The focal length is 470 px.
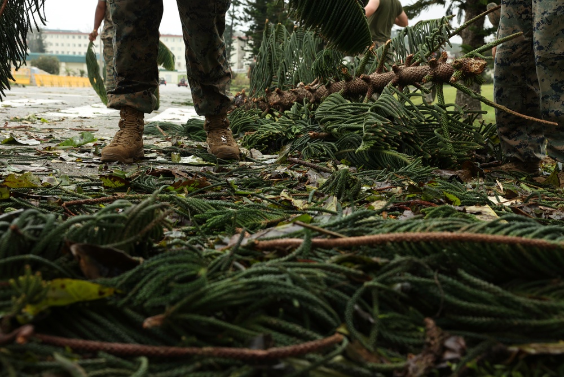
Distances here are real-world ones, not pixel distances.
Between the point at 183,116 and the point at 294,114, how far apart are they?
3430mm

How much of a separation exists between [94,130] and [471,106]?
6.83 metres

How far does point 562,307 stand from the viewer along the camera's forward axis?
86cm

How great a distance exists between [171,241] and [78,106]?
7404 mm

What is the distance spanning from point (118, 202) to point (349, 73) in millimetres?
2597

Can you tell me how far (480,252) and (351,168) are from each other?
1604mm

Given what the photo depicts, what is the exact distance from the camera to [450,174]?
7.75ft

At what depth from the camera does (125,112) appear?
9.07 ft

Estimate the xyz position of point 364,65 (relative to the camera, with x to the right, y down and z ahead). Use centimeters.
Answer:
(56, -83, 321)

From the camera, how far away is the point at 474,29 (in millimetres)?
7320

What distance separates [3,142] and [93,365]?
2826mm

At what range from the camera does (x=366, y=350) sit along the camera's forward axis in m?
0.82

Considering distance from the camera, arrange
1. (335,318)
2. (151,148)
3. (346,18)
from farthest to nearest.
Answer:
(151,148) → (346,18) → (335,318)

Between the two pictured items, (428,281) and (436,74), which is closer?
(428,281)

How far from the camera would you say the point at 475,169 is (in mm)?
2482

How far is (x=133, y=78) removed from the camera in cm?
271

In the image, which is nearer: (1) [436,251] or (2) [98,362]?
(2) [98,362]

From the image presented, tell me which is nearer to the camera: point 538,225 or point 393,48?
point 538,225

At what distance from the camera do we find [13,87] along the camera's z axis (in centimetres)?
1691

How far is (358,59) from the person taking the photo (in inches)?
143

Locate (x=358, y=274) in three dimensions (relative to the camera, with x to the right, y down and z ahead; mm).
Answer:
(154, 172, 949)

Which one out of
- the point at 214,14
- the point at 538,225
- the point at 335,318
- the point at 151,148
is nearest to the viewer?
the point at 335,318

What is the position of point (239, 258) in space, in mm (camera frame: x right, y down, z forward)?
(-93, 151, 1033)
